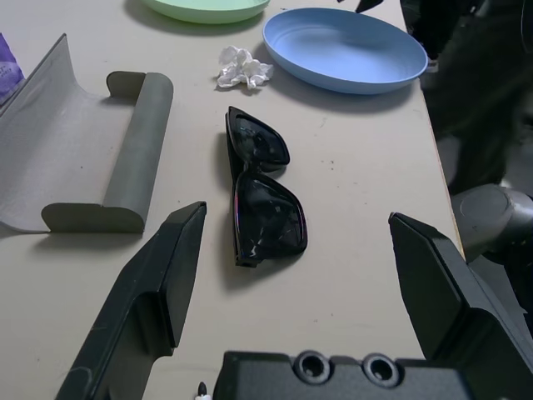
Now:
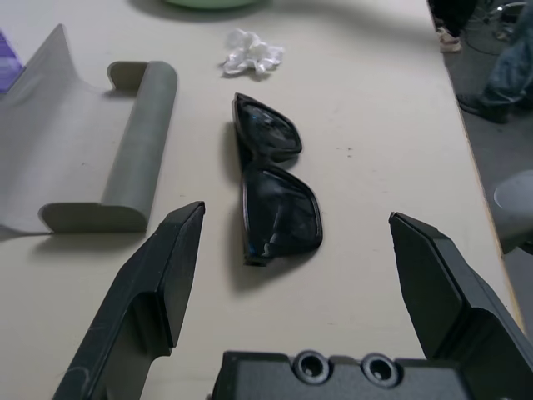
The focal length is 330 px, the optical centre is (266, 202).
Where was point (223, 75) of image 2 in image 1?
[216, 88]
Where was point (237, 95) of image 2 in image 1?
[230, 108]
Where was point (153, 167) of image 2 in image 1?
[150, 173]
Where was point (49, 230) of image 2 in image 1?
[47, 229]
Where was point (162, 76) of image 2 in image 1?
[160, 87]
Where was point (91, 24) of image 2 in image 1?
[88, 32]
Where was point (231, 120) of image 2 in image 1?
[224, 131]
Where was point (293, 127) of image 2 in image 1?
[281, 140]
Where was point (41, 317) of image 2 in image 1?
[40, 310]
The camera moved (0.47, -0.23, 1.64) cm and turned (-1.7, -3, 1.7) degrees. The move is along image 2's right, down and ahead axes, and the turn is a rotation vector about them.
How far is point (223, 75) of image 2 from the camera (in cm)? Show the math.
Same point in image 1: (216, 88)
Lens distortion: small
Without the rotation = (216, 88) rotated by (1.7, 3, -1.7) degrees = (230, 79)
Parallax in x = 230 − 223 = 7 px, too small to triangulate
Depth ≈ 31.0 cm
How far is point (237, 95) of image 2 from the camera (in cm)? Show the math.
Same point in image 1: (230, 108)
Lens distortion: small
Without the rotation = (230, 108) rotated by (1.7, 3, -1.7) degrees = (244, 99)
Parallax in x = 244 − 237 = 7 px, too small to triangulate
Depth ≈ 24.9 cm
